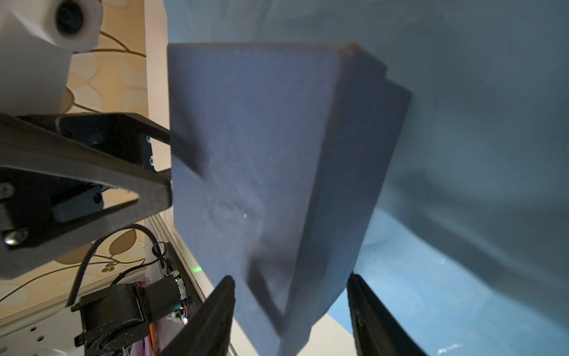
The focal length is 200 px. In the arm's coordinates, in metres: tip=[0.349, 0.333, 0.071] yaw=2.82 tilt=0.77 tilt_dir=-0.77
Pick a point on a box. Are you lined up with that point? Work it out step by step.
Box: at (261, 184)
Going straight down, the gripper lands at: (288, 288)
Offset right in the image ≈ -0.002 m
Offset up in the image ≈ 0.050 m
Image right, in the arm's axes = (cos(yaw), sin(yaw)) = (cos(2.82), sin(2.82)) = (-0.949, 0.316)
Image up, in the arm's axes = (-sin(yaw), cos(yaw)) = (-0.316, -0.949)
Move = offset right × image right + offset up × image up = -0.002 × (-0.949, 0.316) + 0.050 × (-0.316, -0.949) = (-0.014, -0.048) m
New position = tip + move = (0.349, 0.333) + (-0.014, -0.048) = (0.335, 0.285) m
Distance to move = √((-0.014)² + (-0.048)²) = 0.050 m
Lined up (within 0.02 m)? 0.050 ≥ 0.02, so no
